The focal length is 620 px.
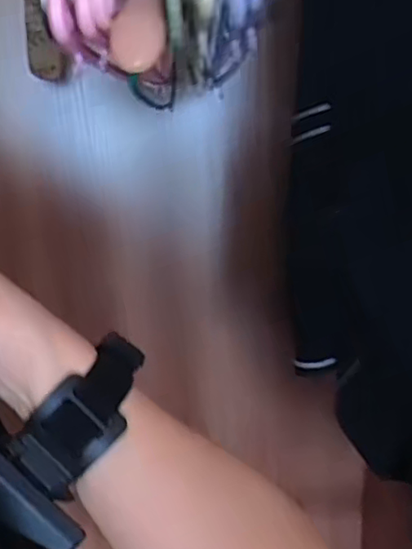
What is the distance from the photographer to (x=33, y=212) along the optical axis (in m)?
0.84

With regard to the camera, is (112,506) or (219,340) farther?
(219,340)

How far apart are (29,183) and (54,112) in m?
0.10

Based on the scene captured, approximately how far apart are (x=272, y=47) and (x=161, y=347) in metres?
0.42

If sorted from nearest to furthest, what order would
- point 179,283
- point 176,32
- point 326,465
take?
point 176,32 → point 179,283 → point 326,465

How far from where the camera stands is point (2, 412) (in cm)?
27.6

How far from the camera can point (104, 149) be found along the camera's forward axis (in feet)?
2.79

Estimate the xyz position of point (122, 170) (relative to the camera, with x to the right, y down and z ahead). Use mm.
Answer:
(-118, -137, 861)

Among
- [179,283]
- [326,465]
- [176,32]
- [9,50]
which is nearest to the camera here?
[176,32]

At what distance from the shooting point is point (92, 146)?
84.3 cm

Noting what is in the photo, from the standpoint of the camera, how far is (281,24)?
0.82 m

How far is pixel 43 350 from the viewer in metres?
0.26

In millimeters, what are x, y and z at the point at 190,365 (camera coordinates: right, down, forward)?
(-26, 136, 898)

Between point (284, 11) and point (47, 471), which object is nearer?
point (47, 471)

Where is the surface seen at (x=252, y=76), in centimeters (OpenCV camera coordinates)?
(5.3, -24.8, 85.0)

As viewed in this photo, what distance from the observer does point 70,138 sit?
833 millimetres

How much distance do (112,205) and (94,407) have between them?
62.5 cm

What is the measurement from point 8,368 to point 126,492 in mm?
76

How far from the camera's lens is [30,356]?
25.9cm

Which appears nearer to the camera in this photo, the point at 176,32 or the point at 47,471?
the point at 47,471

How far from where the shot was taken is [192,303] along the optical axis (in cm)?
88.5

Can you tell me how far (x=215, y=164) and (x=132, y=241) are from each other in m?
0.15
